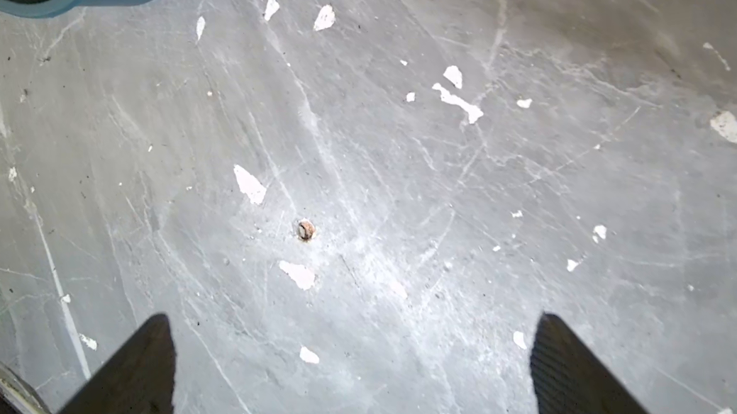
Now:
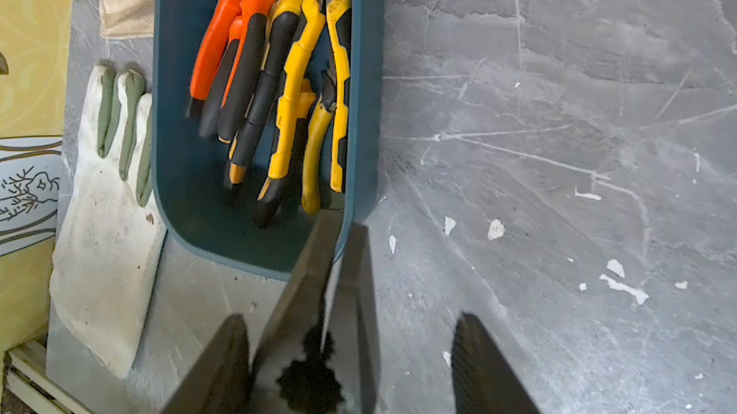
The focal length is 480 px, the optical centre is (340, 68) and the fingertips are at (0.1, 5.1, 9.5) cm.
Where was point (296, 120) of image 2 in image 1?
out of view
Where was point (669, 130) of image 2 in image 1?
out of view
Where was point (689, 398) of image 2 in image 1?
[499, 239]
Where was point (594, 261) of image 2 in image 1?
[431, 67]
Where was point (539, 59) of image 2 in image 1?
out of view
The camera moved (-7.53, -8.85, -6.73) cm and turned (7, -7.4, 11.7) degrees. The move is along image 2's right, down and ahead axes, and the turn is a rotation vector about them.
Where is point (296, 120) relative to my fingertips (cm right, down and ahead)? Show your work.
Same point in image 1: out of view, so can't triangulate
Depth by eye ~ 32.1 cm
Right of the camera ~ -3.0 cm
Down from the camera ~ 3.3 cm
From the fingertips = (right, down, depth) - fingertips = (-3.0, 3.3, 32.1) - (0.1, 5.1, 9.5) = (-3.1, -1.8, 22.6) cm
Between the fingers? no
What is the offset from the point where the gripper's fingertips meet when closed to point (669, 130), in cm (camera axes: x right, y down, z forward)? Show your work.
Same point in image 1: out of view, so can't triangulate
Depth by eye ~ 25.5 cm
Right of the camera ~ 17.5 cm
Down from the camera ~ 3.1 cm
From the fingertips = (right, down, depth) - fingertips = (17.5, 3.1, 25.5) - (0.1, 5.1, 9.5) = (17.4, -2.0, 16.0) cm
Between the fingers? no
